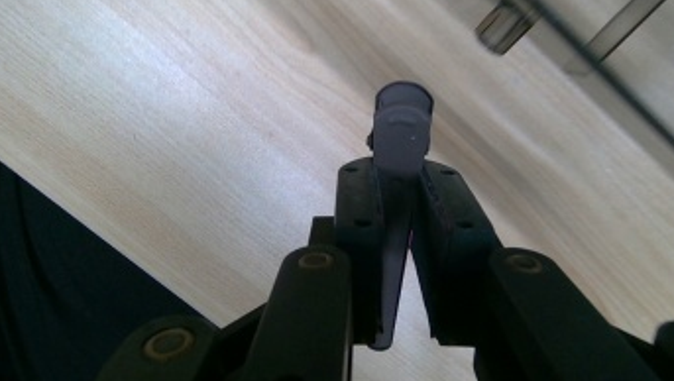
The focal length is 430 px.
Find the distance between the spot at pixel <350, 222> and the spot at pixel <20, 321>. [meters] around 0.298 m
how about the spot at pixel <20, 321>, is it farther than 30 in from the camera nope
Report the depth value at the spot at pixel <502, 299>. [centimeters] around 6.5 cm
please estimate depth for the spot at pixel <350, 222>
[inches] around 3.1 in
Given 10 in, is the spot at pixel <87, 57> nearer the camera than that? yep
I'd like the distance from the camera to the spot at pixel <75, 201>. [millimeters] around 211 mm
